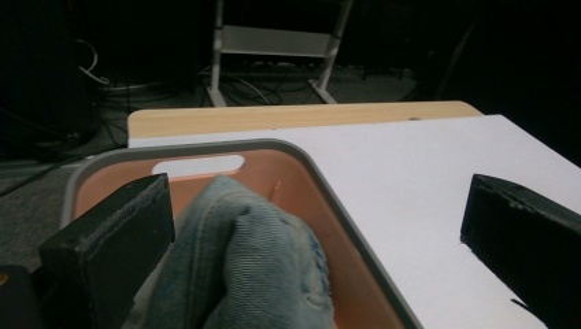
The denim cloth at (x=240, y=267) is how far from the camera?
[A] 0.6 feet [B] 0.4 feet [C] 0.2 feet
-> [B] 0.4 feet
Find the depth of point (x=426, y=17).
[A] 5.5 feet [B] 11.2 feet [C] 15.9 feet [D] 7.9 feet
-> [D] 7.9 feet
depth from camera for point (x=2, y=163)
[A] 3.6 feet [B] 2.3 feet [C] 5.6 feet [D] 8.6 feet
-> [A] 3.6 feet
